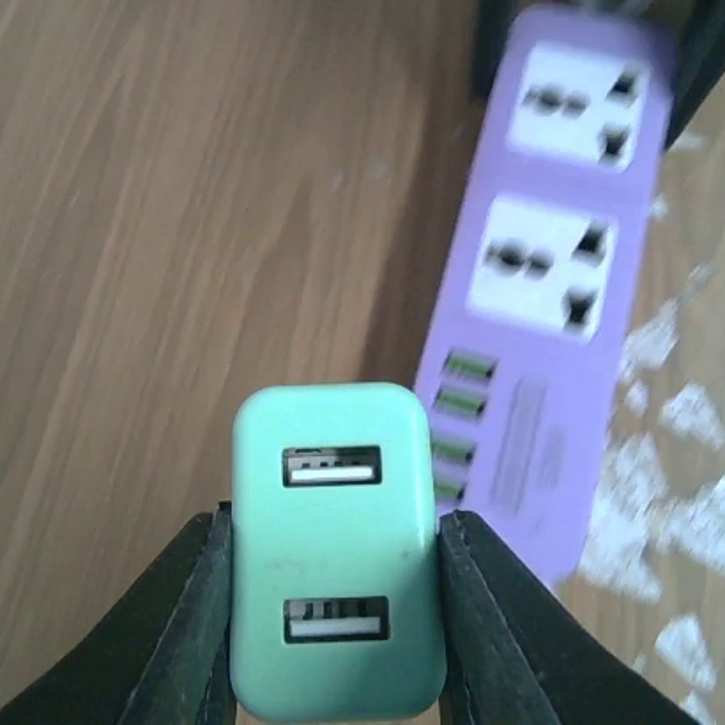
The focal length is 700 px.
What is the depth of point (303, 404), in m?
0.089
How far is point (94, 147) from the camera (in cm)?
24.8
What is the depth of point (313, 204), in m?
0.231
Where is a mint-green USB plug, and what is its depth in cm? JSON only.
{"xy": [335, 587], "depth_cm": 8.2}
